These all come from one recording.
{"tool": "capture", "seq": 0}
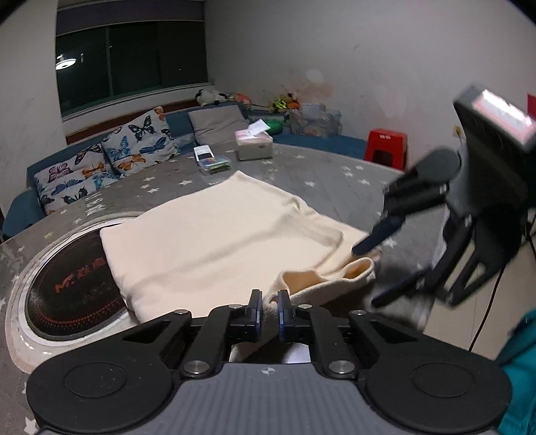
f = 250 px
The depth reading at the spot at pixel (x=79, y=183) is 1.35 m.
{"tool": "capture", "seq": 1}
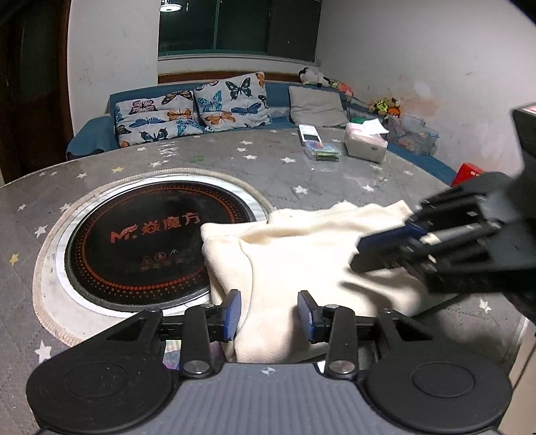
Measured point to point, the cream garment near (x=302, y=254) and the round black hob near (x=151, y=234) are 0.17 m apart.
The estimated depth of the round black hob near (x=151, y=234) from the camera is 0.26 m.
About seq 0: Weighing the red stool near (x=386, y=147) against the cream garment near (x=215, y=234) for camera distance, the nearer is the cream garment.
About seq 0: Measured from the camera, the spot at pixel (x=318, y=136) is 2.06 m away.
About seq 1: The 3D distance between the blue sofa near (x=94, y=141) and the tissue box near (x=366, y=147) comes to 1.30 m.
